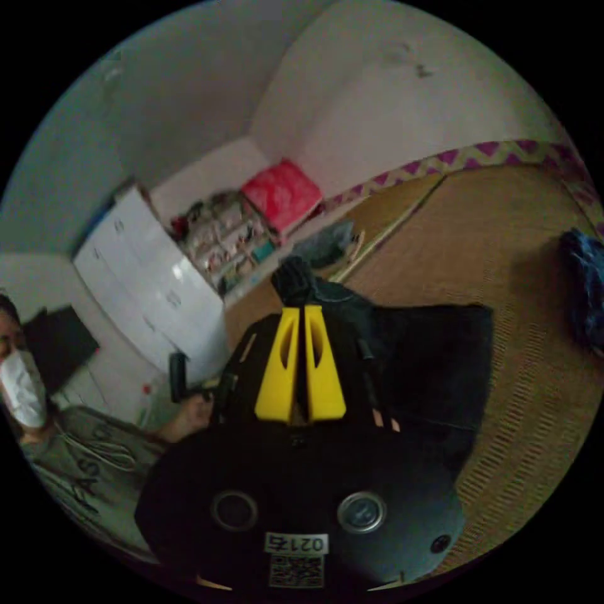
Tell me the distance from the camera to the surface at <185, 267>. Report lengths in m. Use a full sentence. From where the picture was taken, the surface at <185, 267> is about 2.10 m away.
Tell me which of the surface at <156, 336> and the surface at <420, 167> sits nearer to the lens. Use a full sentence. Between the surface at <156, 336> and the surface at <420, 167>, the one more in the foreground is the surface at <420, 167>.
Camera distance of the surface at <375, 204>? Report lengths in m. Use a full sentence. In camera coordinates, the surface at <375, 204> has a depth of 1.42 m.
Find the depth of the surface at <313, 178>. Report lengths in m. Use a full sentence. The z-distance from the camera to the surface at <313, 178> is 2.53 m.
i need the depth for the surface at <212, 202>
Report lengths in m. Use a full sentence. The surface at <212, 202> appears at a camera distance of 2.49 m.
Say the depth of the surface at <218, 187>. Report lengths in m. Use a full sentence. The image puts the surface at <218, 187> at a depth of 2.55 m.
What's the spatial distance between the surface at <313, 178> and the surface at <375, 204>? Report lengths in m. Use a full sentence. The segment joining the surface at <313, 178> and the surface at <375, 204> has a length of 1.70 m.
